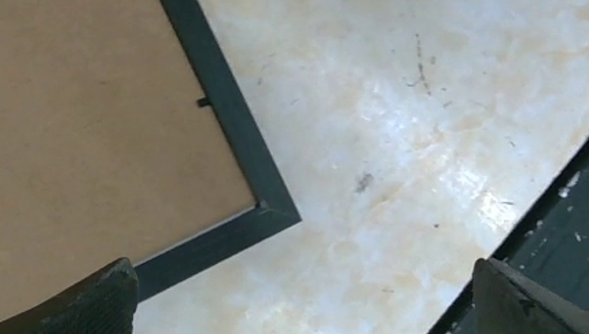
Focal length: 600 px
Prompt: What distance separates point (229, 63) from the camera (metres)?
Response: 0.296 metres

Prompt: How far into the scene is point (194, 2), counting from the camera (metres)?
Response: 0.292 metres

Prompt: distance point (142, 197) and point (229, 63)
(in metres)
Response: 0.078 metres

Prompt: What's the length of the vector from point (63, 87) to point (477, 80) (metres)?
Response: 0.208 metres

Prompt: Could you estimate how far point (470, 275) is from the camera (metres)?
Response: 0.309 metres

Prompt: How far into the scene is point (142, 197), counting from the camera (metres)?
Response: 0.282 metres

